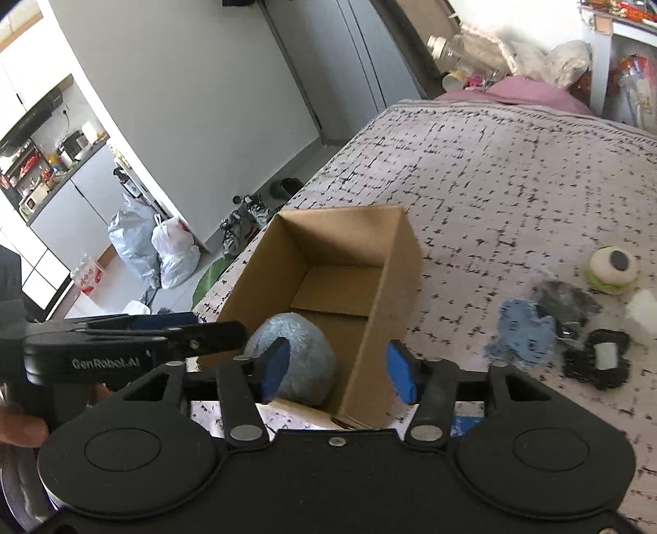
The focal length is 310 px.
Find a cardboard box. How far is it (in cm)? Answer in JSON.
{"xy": [343, 268], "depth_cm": 38.9}
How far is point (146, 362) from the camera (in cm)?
11.7
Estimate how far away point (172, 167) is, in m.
1.155
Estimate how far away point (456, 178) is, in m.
0.429
